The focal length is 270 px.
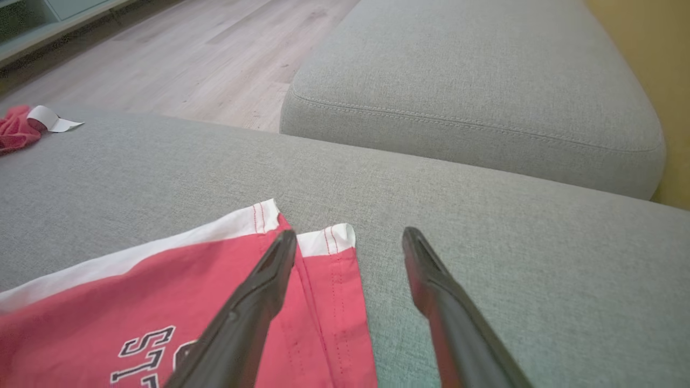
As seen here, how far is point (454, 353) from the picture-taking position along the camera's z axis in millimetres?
61

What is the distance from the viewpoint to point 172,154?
0.267 meters

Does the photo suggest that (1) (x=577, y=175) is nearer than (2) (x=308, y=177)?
No

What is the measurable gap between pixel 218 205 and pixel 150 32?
211.7 centimetres

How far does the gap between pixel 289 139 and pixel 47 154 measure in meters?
0.271

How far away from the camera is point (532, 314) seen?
151 mm

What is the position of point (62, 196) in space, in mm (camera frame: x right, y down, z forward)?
(-254, -17, 228)

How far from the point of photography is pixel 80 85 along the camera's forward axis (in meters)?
1.226

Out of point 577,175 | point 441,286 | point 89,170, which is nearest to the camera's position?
point 441,286

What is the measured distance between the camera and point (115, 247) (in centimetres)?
18.9

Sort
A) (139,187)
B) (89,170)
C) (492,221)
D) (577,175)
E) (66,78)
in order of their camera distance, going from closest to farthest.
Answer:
(492,221)
(139,187)
(89,170)
(577,175)
(66,78)

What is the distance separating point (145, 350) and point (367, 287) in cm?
12.4

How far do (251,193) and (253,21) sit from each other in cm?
183.6

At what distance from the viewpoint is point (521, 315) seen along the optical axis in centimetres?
15.0

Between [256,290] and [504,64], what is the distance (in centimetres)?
44.6

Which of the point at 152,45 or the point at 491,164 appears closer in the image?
the point at 491,164

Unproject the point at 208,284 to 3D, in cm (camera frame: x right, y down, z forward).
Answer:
(-8.4, 4.2, 16.2)

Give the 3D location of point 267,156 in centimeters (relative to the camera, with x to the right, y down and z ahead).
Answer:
(-7.6, -5.8, 26.1)

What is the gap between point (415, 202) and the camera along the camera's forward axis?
210mm

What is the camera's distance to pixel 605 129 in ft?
1.009

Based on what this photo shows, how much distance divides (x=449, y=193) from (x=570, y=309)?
0.110 m

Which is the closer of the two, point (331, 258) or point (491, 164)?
point (331, 258)

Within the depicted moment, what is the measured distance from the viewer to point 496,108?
0.334 m
